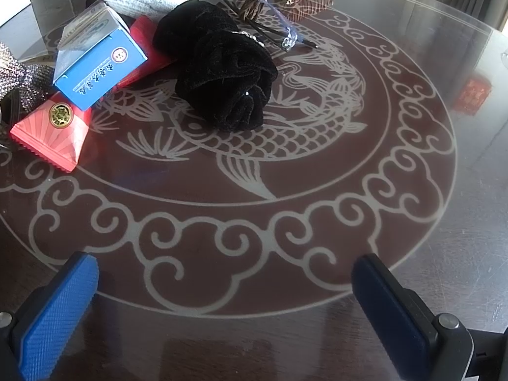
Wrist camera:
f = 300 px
Should someone behind the camera, looking the same way, grab the blue box at 98,53 with their right or left hand to avoid reaching across their body? -> Left
Which half of the photo would a careless crop have to discard to lose the blue box at 98,53, right or left? -> Left
